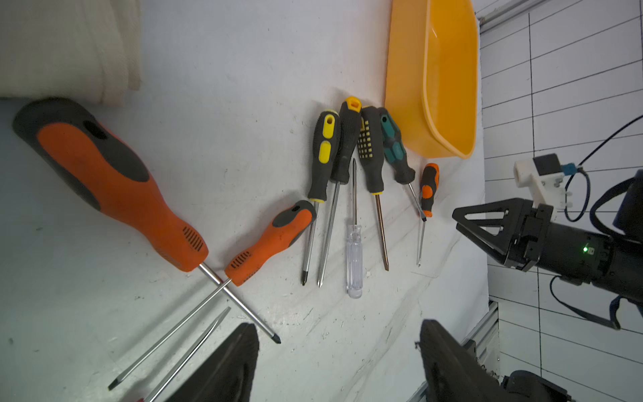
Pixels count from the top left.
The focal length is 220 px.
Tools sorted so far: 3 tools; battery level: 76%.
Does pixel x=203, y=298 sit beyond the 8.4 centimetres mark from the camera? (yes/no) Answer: yes
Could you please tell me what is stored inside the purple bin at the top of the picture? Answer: The bin is yellow-orange, and looks empty.
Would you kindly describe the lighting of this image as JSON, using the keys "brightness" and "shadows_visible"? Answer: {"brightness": "dim to moderate", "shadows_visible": true}
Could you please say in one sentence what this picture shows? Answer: Several screwdrivers lie on a pale tabletop near an open bin and a piece of cloth, with dark gripper fingers at the bottom edge and another robot gripper at the right.
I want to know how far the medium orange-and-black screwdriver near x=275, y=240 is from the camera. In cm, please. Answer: approximately 17.6 centimetres
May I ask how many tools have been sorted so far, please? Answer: 3 tools
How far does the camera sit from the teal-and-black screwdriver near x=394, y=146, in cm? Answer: approximately 27.9 centimetres
